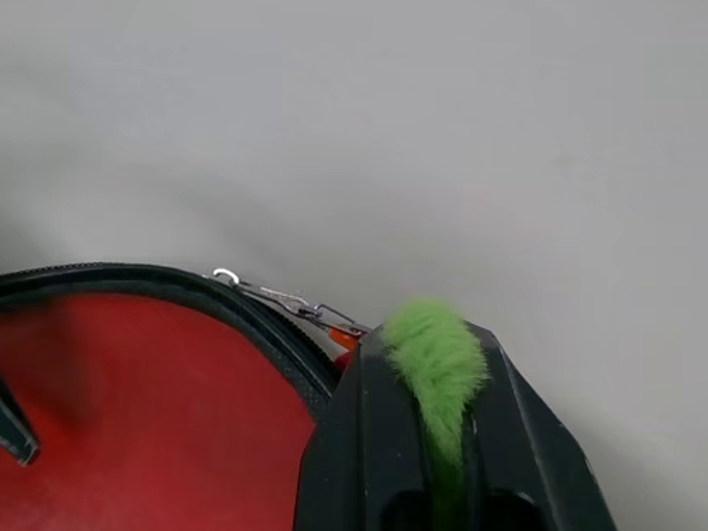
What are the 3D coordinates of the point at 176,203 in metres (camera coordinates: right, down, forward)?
(-0.063, -0.022, 0.201)

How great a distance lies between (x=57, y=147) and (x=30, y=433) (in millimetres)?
136

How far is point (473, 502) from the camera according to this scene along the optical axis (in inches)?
2.35

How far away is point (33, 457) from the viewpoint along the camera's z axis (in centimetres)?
11.6

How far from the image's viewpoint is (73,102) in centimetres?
23.3

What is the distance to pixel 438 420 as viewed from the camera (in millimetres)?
67

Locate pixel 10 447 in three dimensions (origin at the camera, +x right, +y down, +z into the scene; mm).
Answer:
(-73, 39, 117)

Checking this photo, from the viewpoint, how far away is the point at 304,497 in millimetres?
59

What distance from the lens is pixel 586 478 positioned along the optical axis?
0.06 metres

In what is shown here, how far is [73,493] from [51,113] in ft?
0.56

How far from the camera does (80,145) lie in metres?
0.22

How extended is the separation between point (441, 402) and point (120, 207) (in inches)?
6.53

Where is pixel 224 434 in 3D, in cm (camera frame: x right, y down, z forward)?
(-2.6, 3.4, 10.9)

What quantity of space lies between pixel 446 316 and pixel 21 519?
3.93 inches

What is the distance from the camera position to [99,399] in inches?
4.75

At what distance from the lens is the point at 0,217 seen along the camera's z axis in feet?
0.64

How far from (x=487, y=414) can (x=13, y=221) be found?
188 millimetres

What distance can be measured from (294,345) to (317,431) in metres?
0.05
